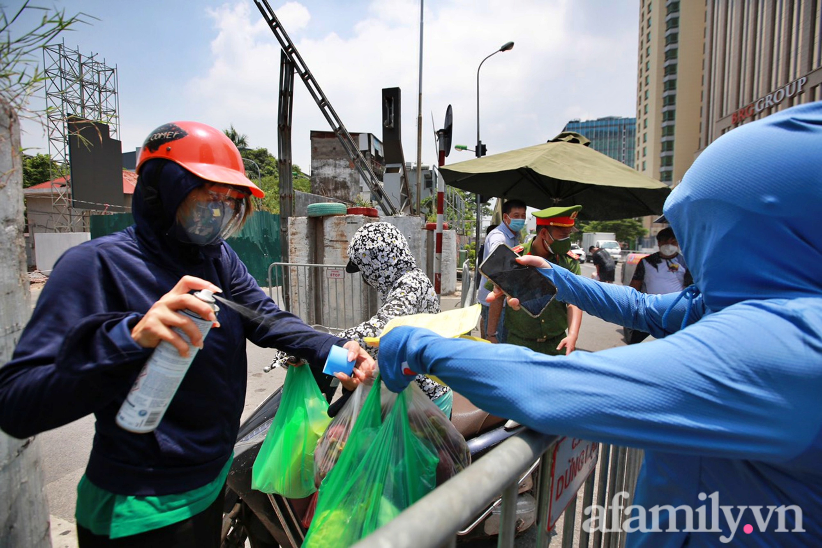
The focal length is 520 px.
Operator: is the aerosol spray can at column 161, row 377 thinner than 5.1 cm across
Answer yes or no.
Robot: no
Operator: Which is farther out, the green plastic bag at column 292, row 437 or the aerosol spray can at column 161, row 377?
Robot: the green plastic bag
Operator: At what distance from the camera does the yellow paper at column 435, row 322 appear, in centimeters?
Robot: 99.3 cm
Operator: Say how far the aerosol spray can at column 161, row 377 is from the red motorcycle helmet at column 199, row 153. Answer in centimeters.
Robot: 41.2 cm
